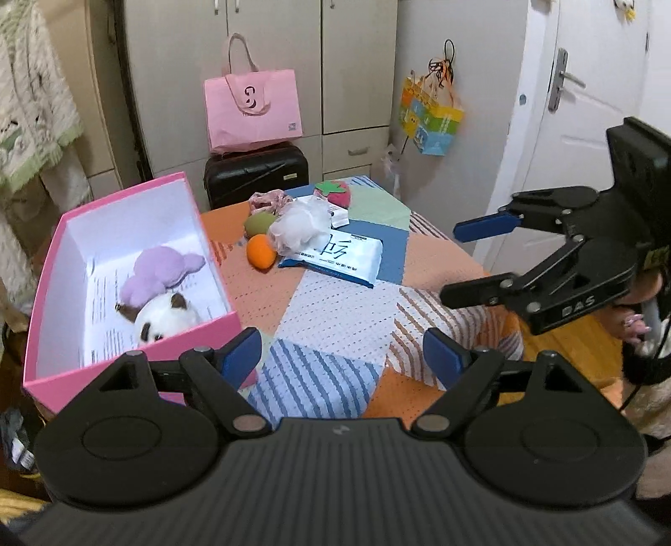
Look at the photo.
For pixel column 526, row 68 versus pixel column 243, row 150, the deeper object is pixel column 243, row 150.
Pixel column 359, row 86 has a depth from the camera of 1.168 m.
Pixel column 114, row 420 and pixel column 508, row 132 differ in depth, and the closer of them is pixel column 114, row 420.
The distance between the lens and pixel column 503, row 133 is 0.798 m.
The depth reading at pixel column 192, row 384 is 0.079 m.
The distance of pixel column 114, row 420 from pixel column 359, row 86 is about 1.358 m.
